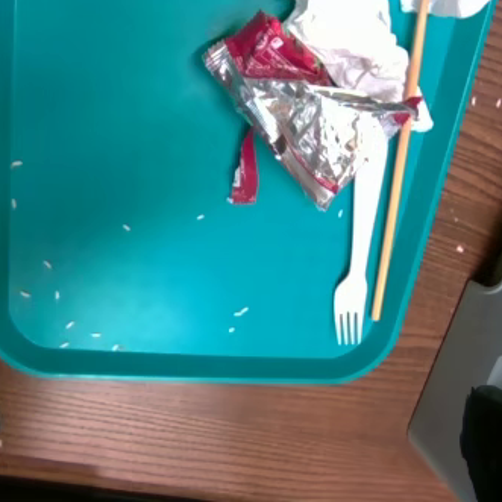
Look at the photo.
The gripper needs to line up with the foil wrapper at [322, 123]; what side-to-side move does that take? Use a full sentence. Answer: Lining my fingers up with the foil wrapper at [322, 123] takes a sideways move of 54 mm right.
What is the projected distance from the fingertips to the foil wrapper at [322, 123] along the approach direction? Use a full sentence. Answer: The forward offset of the foil wrapper at [322, 123] from the gripper's fingertips along the tool axis is 217 mm.
